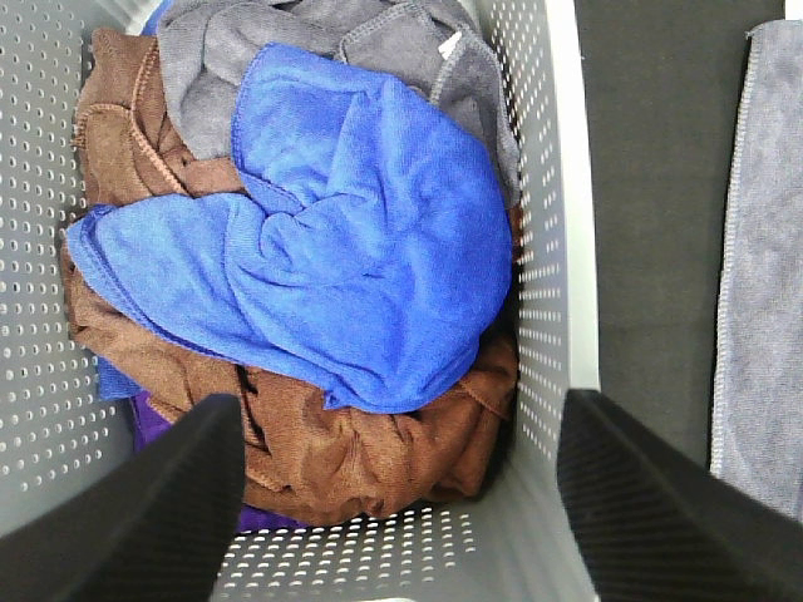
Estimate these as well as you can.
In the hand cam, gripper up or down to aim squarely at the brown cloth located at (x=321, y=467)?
Down
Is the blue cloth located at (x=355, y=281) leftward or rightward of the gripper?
Left
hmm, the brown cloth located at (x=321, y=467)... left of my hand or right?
Left
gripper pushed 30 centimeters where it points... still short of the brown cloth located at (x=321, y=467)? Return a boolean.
False
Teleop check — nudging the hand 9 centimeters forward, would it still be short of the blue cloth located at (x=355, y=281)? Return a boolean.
True
